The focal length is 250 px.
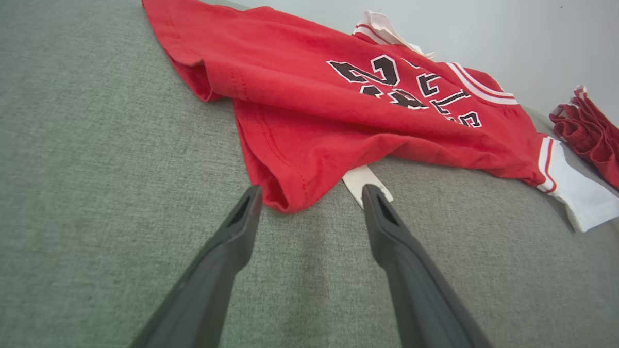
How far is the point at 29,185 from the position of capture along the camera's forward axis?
0.102 m

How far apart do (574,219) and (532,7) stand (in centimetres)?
60.8

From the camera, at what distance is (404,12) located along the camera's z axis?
1.764 feet

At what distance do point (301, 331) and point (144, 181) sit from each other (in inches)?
3.93

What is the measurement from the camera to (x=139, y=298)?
9.6 cm

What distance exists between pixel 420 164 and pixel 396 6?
49.3cm

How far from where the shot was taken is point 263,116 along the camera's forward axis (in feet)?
0.550

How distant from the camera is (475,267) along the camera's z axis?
0.531 ft

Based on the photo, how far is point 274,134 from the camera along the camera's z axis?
16.3 cm

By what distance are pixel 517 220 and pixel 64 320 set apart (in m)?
0.282

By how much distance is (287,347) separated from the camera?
103mm

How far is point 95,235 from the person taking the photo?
4.02 inches

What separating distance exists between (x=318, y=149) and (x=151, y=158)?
3.62 inches

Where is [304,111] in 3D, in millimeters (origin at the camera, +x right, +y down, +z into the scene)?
(-4, -43, 170)

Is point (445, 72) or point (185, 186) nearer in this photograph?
point (185, 186)

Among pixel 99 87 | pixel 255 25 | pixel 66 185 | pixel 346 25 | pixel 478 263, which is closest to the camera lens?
pixel 66 185

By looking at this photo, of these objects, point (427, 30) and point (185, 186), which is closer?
point (185, 186)

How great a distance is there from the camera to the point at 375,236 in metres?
0.082

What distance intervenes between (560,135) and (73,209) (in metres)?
0.596

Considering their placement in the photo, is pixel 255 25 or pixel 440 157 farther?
pixel 255 25

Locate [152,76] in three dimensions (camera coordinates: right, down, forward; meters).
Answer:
(-0.103, -0.064, 0.159)

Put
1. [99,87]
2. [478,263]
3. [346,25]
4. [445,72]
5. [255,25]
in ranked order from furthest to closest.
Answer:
[346,25], [445,72], [255,25], [478,263], [99,87]

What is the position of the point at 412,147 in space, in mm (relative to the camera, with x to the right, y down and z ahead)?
(75, -19, 185)
